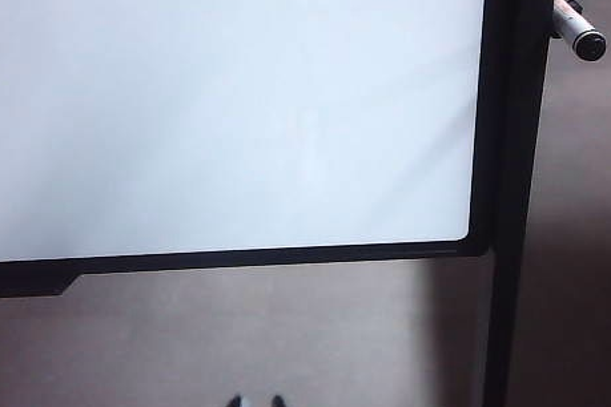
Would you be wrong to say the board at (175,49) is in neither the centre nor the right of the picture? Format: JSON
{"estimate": "no"}

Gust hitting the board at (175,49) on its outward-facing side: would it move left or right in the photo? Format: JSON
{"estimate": "right"}

